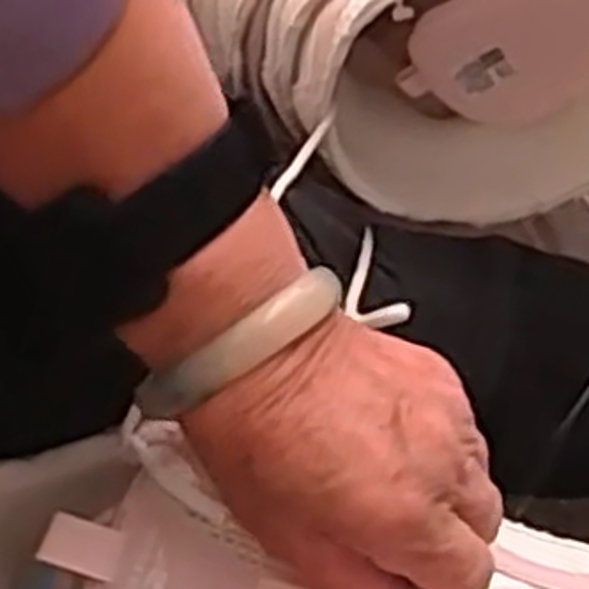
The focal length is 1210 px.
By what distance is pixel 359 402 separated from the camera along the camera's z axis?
328mm

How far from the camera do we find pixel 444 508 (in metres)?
0.325

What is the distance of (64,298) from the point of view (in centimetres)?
40.1

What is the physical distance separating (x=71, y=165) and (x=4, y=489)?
0.146m

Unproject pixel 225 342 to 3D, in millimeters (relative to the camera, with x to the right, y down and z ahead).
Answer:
(-18, 13, 323)

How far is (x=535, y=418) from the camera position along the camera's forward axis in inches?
19.24

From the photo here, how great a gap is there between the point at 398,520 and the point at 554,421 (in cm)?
19.2

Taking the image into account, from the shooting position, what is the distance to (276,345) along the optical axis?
329 millimetres

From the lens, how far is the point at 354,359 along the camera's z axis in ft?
1.112

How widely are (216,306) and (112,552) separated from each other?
0.099m

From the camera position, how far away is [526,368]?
19.12 inches

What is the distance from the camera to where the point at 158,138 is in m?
0.303

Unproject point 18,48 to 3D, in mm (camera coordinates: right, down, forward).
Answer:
(-60, -53, 275)

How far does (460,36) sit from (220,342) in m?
0.214

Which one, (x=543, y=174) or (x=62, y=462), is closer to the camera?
(x=62, y=462)

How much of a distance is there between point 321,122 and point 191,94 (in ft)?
0.504

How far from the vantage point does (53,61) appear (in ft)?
0.918

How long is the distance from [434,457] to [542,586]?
0.088m

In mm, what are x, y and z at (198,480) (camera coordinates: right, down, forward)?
(-29, 57, 371)
